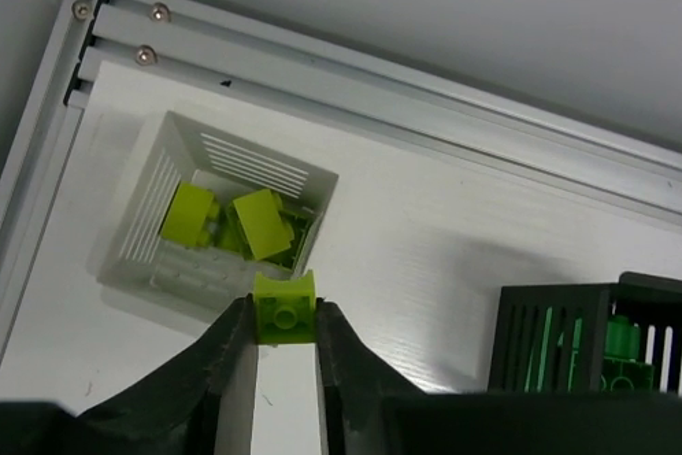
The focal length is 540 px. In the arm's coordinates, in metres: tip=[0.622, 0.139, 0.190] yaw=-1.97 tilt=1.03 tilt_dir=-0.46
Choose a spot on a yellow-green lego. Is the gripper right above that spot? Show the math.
Yellow-green lego: pixel (285, 304)
Where the gripper would land: (286, 311)
Gap right in the image ≈ 0.000 m
Gap up in the image ≈ 0.002 m
Image right, in the arm's axes = (cos(yaw), sin(yaw)) = (cos(-1.97), sin(-1.97)) = (-0.389, -0.921)
Image up, in the arm's axes = (-sin(yaw), cos(yaw)) = (0.921, -0.389)
Move = gap right × image right + gap up × image up = 0.000 × (-0.389, -0.921) + 0.002 × (0.921, -0.389) = (0.002, -0.001) m
New position = tip + move = (0.622, 0.139) + (0.002, -0.001) = (0.624, 0.138) m
Length of the move = √(0.002² + (-0.001)²) = 0.002 m
Lined up (within 0.02 m)? 0.002 < 0.02, so yes
